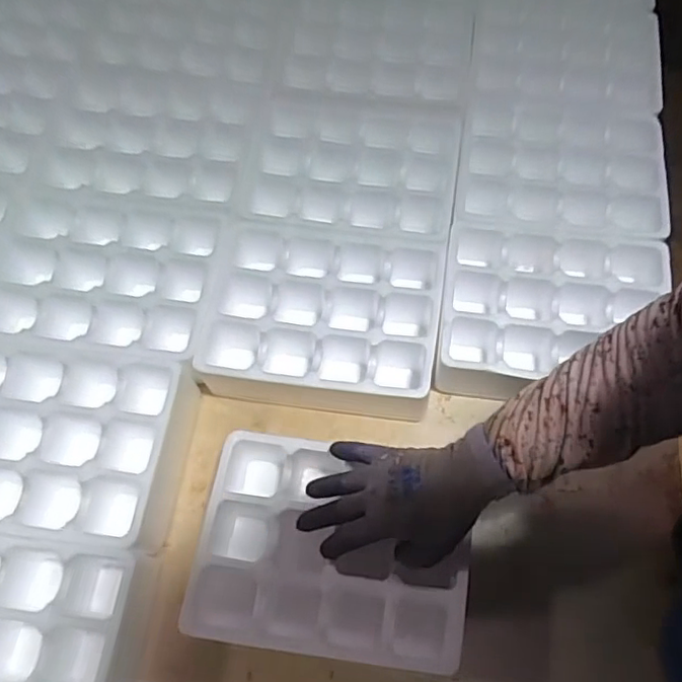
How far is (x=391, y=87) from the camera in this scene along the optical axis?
822 mm

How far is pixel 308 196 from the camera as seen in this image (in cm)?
74.3

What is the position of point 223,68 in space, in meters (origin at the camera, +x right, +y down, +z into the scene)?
(-0.154, -0.366, 0.859)

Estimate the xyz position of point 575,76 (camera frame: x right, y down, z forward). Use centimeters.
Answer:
(30.9, -34.6, 79.3)

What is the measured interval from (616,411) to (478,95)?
0.519 meters

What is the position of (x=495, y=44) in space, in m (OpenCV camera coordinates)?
(0.205, -0.388, 0.804)

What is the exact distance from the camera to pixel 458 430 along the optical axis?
66.8cm

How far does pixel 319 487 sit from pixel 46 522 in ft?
0.834

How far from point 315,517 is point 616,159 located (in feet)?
1.836

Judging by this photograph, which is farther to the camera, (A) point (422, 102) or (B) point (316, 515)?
(A) point (422, 102)

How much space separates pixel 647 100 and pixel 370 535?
643 mm

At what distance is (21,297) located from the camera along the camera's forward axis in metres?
0.717

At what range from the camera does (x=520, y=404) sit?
0.468 m

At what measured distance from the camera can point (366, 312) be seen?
707 millimetres

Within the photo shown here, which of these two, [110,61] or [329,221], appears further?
[110,61]

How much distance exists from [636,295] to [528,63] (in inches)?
14.13

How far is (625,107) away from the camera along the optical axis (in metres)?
0.767

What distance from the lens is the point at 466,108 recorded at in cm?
78.0

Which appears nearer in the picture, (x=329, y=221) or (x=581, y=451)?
(x=581, y=451)

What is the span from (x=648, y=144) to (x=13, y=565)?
2.707ft

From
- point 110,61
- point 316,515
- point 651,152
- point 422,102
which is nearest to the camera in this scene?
point 316,515

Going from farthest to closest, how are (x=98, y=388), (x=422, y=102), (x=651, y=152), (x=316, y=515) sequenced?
(x=422, y=102), (x=651, y=152), (x=98, y=388), (x=316, y=515)

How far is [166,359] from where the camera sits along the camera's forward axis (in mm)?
655
